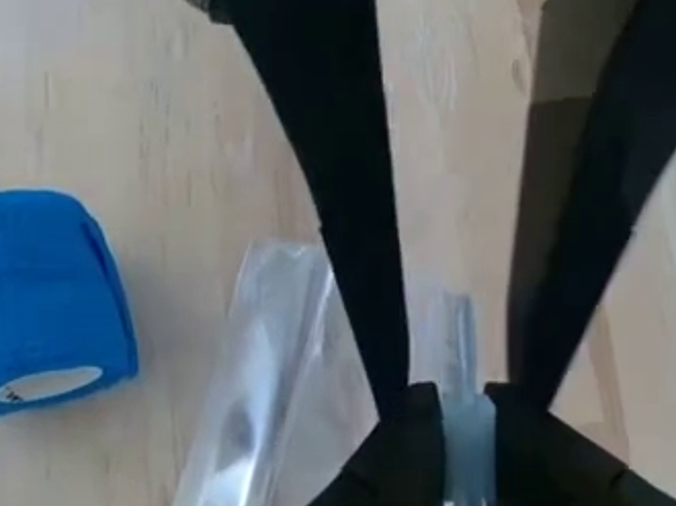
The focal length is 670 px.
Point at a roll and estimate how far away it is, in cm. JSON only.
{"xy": [11, 271], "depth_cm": 17.4}
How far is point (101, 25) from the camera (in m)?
0.253
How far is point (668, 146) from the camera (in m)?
0.092
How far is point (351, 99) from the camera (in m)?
0.085
